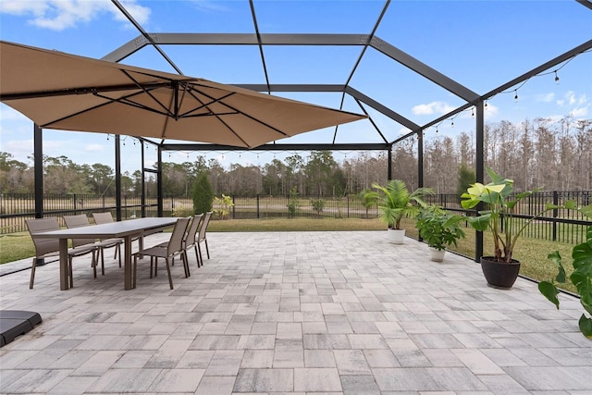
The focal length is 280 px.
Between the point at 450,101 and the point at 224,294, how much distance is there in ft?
17.7

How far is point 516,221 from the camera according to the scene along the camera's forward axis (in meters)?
4.18

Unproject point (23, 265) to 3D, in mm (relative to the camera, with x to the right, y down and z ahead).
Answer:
(-4808, 1192, 4957)

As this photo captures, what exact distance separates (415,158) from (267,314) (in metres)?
6.67

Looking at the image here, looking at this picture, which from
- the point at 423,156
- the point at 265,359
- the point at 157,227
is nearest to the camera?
the point at 265,359

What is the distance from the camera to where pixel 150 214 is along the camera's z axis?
8.91 meters

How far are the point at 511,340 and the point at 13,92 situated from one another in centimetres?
513

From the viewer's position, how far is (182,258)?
422 cm

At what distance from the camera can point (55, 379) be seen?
1.87m

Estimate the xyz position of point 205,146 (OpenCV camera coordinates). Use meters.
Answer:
(-2.87, -1.62, 8.95)

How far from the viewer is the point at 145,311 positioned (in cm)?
298

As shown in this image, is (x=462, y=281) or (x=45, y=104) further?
(x=462, y=281)

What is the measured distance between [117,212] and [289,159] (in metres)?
5.22

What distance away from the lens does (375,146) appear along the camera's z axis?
9008 mm

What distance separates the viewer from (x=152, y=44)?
4.79m

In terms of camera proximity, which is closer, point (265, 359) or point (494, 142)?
point (265, 359)

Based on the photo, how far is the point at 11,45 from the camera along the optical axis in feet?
6.05

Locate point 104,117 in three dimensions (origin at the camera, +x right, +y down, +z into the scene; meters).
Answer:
(-2.50, -1.04, 3.66)

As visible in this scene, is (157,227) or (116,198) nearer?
(157,227)

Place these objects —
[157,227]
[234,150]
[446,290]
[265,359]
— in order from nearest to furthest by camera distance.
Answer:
1. [265,359]
2. [446,290]
3. [157,227]
4. [234,150]

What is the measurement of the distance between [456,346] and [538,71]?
3729 millimetres

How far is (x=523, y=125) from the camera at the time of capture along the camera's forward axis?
602 cm

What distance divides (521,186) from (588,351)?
3870 mm
